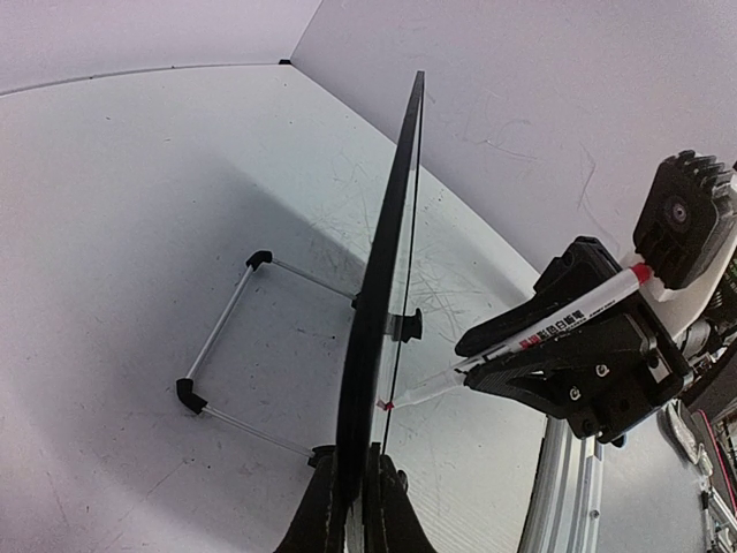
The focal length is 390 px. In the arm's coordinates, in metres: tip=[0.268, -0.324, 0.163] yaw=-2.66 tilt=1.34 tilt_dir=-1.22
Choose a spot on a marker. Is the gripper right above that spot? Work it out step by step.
Marker: pixel (625, 282)
Where the gripper would land: (225, 536)
Gap right in the image ≈ 0.102 m
Gap up in the image ≈ 0.070 m
Image right, in the arm's axes = (cos(yaw), sin(yaw)) = (cos(-2.66), sin(-2.66)) = (-0.886, -0.463)
Image up, in the arm's axes = (-sin(yaw), cos(yaw)) = (0.463, -0.886)
Move = gap right · image right + gap up · image up = 0.102 · (-0.886, -0.463) + 0.070 · (0.463, -0.886) = (-0.058, -0.109) m
Goal = tip + move = (0.268, -0.324) + (-0.058, -0.109) = (0.210, -0.433) m
Length of the move = √((-0.058)² + (-0.109)²) = 0.123 m
Lined up (within 0.02 m)? 0.123 ≥ 0.02, so no
